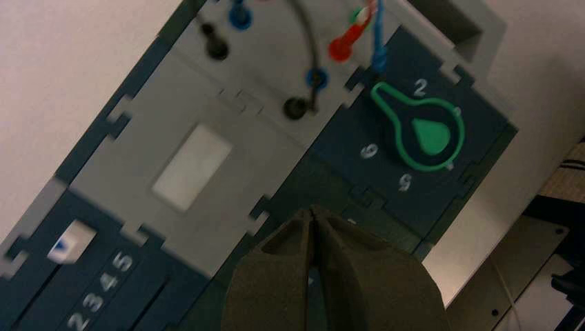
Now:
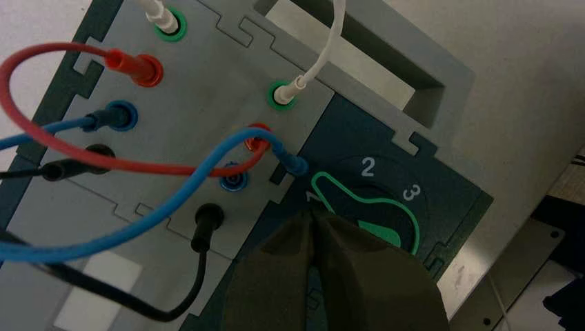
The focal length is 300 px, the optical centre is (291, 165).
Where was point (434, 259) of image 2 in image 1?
[467, 176]
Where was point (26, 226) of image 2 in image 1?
[150, 97]
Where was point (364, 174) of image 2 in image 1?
[417, 92]
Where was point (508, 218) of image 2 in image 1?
[521, 189]
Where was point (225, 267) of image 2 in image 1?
[299, 157]
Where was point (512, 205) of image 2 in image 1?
[524, 178]
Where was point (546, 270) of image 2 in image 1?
[550, 265]
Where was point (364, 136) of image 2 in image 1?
[419, 62]
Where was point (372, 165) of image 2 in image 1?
[424, 85]
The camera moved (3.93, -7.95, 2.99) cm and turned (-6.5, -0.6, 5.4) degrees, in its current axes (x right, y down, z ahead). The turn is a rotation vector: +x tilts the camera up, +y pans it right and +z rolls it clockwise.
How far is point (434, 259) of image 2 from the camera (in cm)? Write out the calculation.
In image 1: (467, 176)
Lens distortion: small
Corrected for the turn = (467, 176) rotated by (6.5, 0.6, -5.4) degrees = (471, 125)
Parallax in y = 125 − 259 = -134 px
Pixels from centre = 125 − 165 = -40 px
Depth = (focal length × move down − pixels from centre × move ahead) ÷ parallax = (300 × (-7.95) − (-40) × 2.99) ÷ (-134) = (-2385 − (-119.6)) ÷ (-134) = -2265.4 ÷ (-134) = 16.9 cm
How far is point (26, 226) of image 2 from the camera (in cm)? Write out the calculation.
In image 1: (150, 97)
Lens distortion: small
Corrected for the turn = (150, 97) rotated by (6.5, 0.6, -5.4) degrees = (142, 75)
Parallax in y = 75 − 226 = -151 px
Pixels from centre = 75 − 165 = -90 px
Depth = (focal length × move down − pixels from centre × move ahead) ÷ parallax = (300 × (-7.95) − (-90) × 2.99) ÷ (-151) = (-2385 − (-269.1)) ÷ (-151) = -2115.9 ÷ (-151) = 14.0 cm
